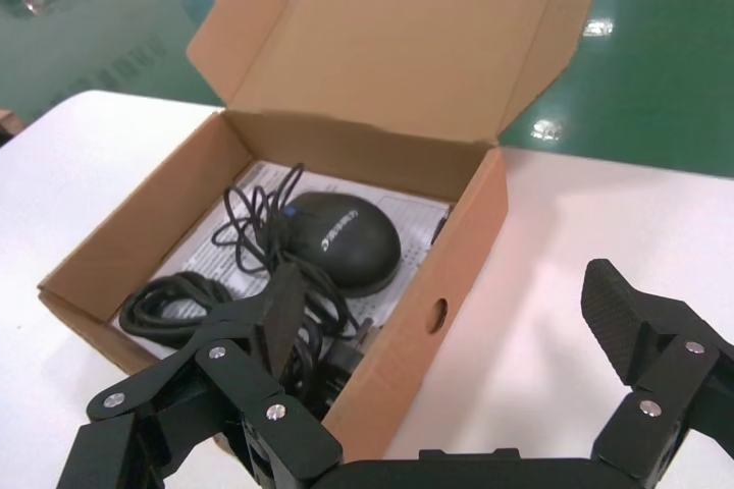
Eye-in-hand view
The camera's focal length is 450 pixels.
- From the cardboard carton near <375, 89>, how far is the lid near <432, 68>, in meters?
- About 0.041 m, straight-line.
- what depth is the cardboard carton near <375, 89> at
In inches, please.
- Maybe 11.7 in.
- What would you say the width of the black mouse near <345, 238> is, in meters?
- About 0.051 m.
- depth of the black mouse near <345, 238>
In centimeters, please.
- Maybe 26.5 cm.
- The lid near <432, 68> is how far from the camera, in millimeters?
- 286 mm from the camera.
